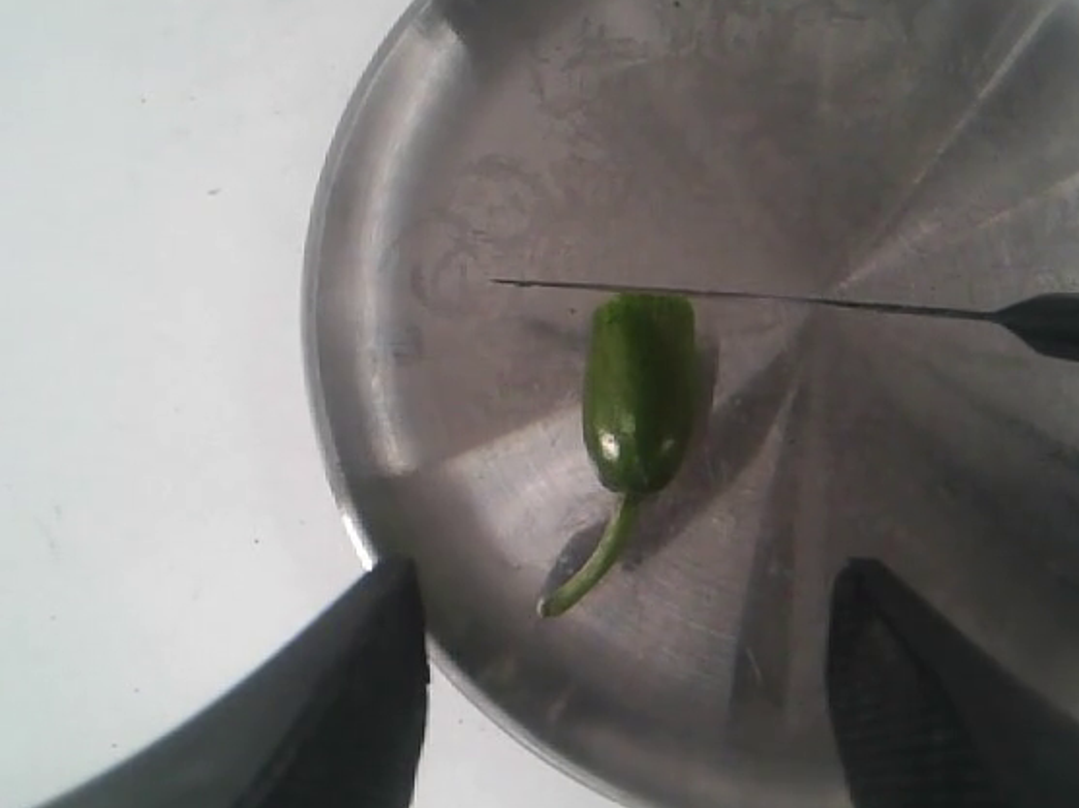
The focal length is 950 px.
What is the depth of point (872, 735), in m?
0.102
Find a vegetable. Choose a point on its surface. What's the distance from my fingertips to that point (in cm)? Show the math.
Where the fingertips would meet: at (630, 627), depth ≈ 12.0 cm
Vegetable: at (640, 394), depth ≈ 21.1 cm
Ahead = object depth - fingertip depth = 21.1 - 12.0 = 9.1 cm
Right of the fingertips ≈ 0.3 cm
Down from the fingertips ≈ -2.7 cm
Distance = √(ahead² + right² + down²) = √(9.1² + 0.3² + (-2.7)²) = 9.5 cm
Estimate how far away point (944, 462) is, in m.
0.238
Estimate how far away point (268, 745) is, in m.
0.077
